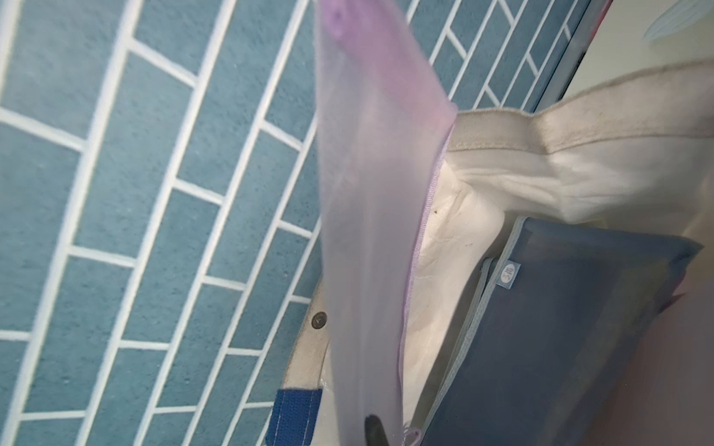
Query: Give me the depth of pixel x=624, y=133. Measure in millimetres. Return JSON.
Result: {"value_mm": 124}
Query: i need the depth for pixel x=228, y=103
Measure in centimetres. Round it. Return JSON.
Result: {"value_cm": 21}
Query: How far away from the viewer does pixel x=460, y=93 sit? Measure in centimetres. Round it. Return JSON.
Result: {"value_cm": 32}
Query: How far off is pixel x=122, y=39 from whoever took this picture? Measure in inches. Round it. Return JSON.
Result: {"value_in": 7}
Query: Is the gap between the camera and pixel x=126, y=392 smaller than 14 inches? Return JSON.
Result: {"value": true}
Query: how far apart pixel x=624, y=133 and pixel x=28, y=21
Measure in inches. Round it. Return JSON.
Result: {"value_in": 11}
